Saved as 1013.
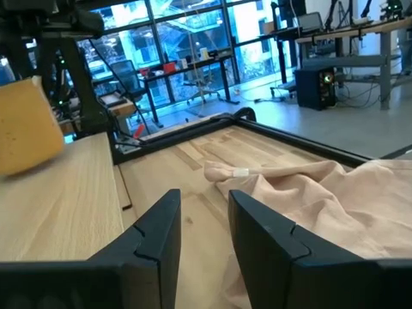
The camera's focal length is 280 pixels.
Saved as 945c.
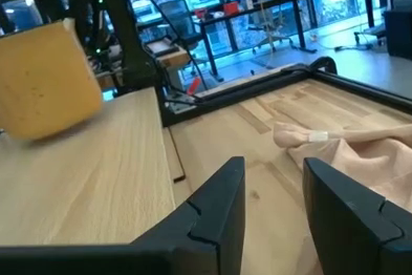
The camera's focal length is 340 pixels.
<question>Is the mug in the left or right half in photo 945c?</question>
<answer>left</answer>
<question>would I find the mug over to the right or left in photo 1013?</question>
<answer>left</answer>
